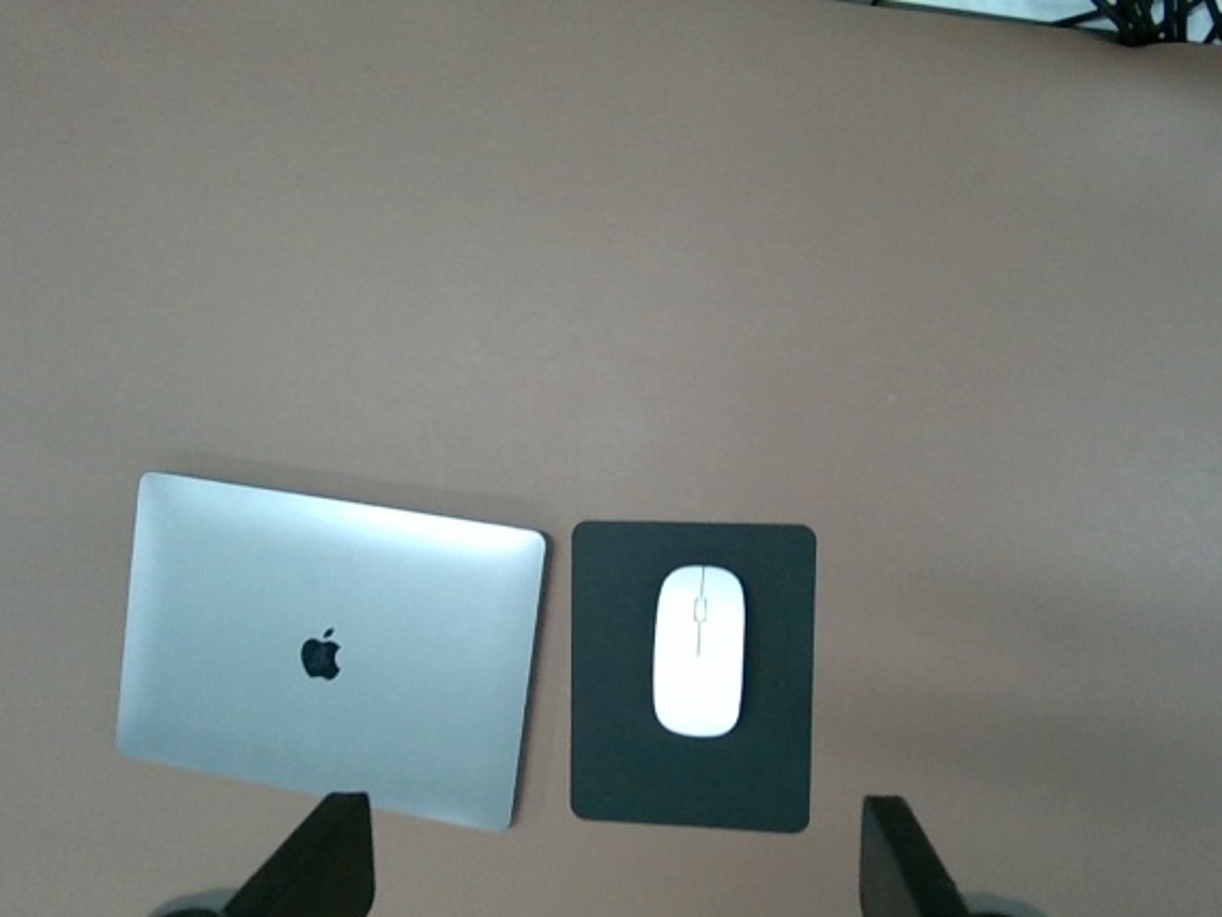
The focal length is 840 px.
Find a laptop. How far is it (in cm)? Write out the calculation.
Location: (321, 645)
Opposite edges: (304, 792), (349, 503)
Size in the image = √((349 − 304)² + (792 − 503)²) = 292 px
Actual size ≈ 21.0 cm
Depth = focal length × actual size / size in the image = 840 × 21.0 / 292 = 60.4 cm
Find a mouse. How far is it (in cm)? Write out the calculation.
Location: (701, 606)
Opposite edges: (699, 565), (699, 737)
Size in the image = 737 − 565 = 172 px
Actual size ≈ 11.3 cm
Depth = focal length × actual size / size in the image = 840 × 11.3 / 172 = 55.2 cm
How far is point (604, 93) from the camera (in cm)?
55.5
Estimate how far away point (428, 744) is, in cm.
57.9
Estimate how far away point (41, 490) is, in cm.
61.3
